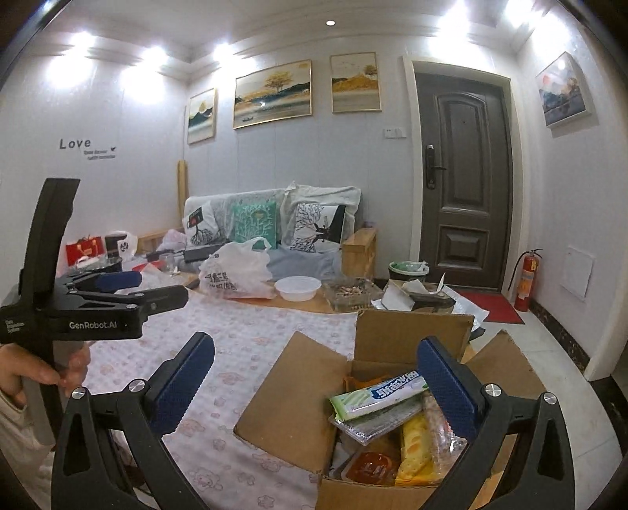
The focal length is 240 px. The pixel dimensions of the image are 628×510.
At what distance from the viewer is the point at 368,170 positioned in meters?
1.72

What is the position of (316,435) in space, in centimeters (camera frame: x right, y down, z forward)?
(0.3, 13.7, 16.3)

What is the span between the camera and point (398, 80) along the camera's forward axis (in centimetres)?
141.4

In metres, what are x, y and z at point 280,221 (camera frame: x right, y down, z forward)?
(-0.261, -0.370, 1.888)

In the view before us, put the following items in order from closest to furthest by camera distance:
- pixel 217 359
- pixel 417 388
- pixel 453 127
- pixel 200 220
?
pixel 417 388, pixel 217 359, pixel 453 127, pixel 200 220

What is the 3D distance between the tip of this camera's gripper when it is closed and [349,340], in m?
0.40

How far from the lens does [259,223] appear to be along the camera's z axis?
1.84m

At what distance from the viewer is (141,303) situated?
0.438ft

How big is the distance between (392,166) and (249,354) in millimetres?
1698

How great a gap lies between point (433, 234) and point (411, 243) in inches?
12.11

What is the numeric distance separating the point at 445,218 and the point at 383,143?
2.684 feet

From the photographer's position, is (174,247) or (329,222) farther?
(174,247)

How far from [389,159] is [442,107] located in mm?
786

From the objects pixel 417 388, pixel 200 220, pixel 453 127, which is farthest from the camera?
pixel 200 220

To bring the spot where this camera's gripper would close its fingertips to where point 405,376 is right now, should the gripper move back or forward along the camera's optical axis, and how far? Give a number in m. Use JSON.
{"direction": "forward", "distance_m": 0.080}

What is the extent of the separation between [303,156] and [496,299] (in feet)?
6.80

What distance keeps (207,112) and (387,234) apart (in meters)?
2.19

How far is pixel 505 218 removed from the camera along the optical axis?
161.9 cm

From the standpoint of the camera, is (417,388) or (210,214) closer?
(417,388)

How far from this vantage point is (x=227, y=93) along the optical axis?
1865 millimetres

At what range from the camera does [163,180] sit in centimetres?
203.2

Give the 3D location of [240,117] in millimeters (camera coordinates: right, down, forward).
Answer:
(-687, -1419, 1898)

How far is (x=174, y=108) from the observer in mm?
1891

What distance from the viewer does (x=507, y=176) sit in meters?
1.51

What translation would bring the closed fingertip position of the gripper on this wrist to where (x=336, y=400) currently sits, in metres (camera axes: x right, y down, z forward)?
(0.019, 0.078, 0.055)

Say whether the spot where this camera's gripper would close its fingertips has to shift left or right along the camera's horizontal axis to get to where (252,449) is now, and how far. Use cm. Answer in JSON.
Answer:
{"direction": "left", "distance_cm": 7.9}

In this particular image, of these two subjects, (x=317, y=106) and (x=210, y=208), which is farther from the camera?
(x=210, y=208)
